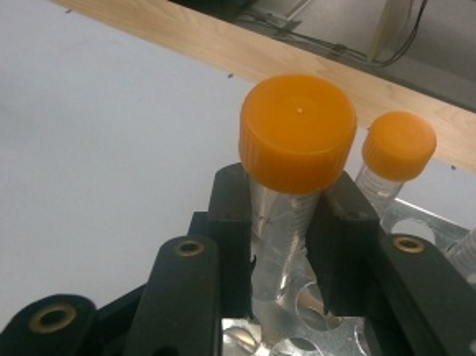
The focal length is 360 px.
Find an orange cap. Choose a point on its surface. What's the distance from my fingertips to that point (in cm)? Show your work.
Where the fingertips would meet: at (280, 217), depth ~ 11.2 cm
Orange cap: at (297, 110), depth ~ 5.5 cm
Ahead = object depth - fingertip depth = 5.5 - 11.2 = -5.7 cm
Right of the fingertips ~ -0.2 cm
Down from the fingertips ~ -2.0 cm
Total distance = sqrt(ahead**2 + right**2 + down**2) = sqrt((-5.7)**2 + (-0.2)**2 + (-2.0)**2) = 6.0 cm
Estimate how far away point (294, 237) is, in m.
0.09
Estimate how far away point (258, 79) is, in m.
0.36
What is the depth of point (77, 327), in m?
0.06
